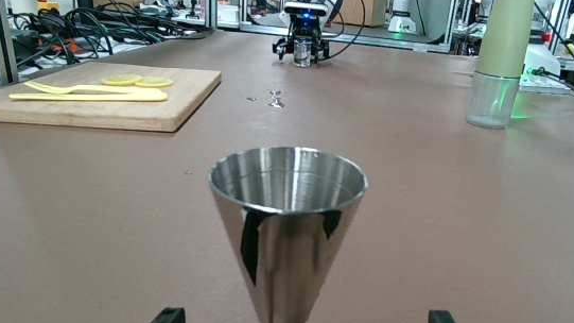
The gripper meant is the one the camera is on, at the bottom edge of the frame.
offset from gripper axis to the metal jigger (centimetres; count right and down as positive): [-1, -5]
